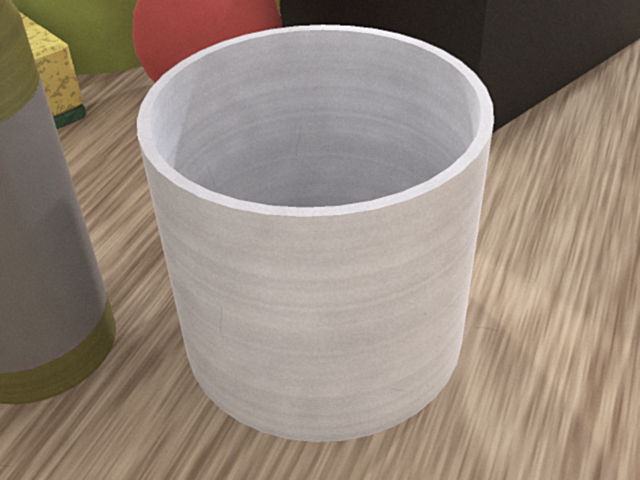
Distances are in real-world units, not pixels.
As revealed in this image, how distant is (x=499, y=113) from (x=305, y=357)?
177 millimetres

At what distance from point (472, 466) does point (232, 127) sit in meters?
0.123

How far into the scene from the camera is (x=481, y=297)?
0.255 meters

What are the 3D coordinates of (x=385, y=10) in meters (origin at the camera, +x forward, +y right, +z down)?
(0.318, 0.028, -0.097)

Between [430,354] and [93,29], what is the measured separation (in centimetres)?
24.9

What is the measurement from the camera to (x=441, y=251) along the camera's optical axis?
0.597ft

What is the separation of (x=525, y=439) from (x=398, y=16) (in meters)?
0.182

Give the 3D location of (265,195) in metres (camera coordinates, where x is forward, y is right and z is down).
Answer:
(0.261, -0.019, -0.015)

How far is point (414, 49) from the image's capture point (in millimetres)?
217

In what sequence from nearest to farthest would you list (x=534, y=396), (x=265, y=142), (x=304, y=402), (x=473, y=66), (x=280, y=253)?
(x=280, y=253) < (x=304, y=402) < (x=534, y=396) < (x=265, y=142) < (x=473, y=66)

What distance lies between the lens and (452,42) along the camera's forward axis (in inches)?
11.76

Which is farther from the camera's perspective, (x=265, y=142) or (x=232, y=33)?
(x=232, y=33)

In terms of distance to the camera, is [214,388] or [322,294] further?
[214,388]

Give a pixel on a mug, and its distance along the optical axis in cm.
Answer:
(319, 278), 17.2 cm

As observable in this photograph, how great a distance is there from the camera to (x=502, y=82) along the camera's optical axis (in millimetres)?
313

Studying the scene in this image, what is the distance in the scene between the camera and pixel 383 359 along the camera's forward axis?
0.196 m

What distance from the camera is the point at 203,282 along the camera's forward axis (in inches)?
7.36

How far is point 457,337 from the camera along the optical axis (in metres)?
0.221
